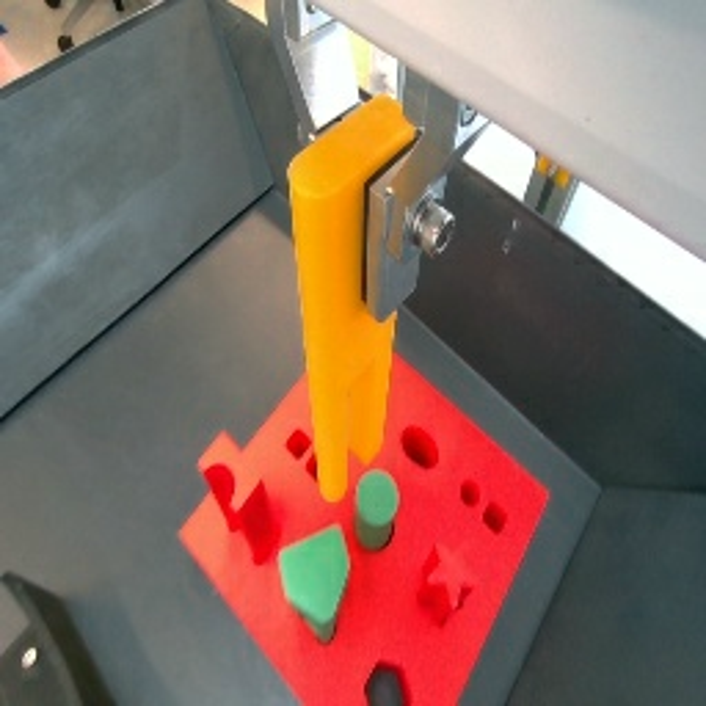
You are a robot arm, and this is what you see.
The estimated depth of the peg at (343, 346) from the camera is 161 mm.
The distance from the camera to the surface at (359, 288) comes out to 149 mm.
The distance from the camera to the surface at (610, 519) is 404 mm.
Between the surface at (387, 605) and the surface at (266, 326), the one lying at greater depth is the surface at (266, 326).
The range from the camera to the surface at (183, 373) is 482 mm.
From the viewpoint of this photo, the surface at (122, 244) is 509 mm away.
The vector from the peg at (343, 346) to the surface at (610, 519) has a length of 370 mm.
